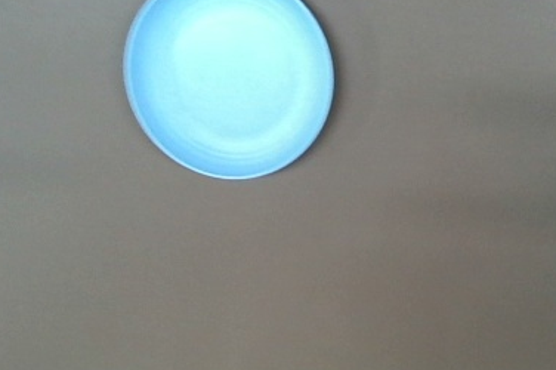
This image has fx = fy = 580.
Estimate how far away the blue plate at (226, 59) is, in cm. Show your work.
Actual span ~ 20.0 cm
Edges: (124, 73), (331, 73)
Span in pixels = 331 - 124 = 207 px
Depth = focal length * actual span / span in pixels = 580 * 20.0 / 207 = 56.0 cm
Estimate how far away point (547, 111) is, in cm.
56.6
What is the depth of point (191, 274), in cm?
64.2
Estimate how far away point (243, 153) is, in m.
0.583
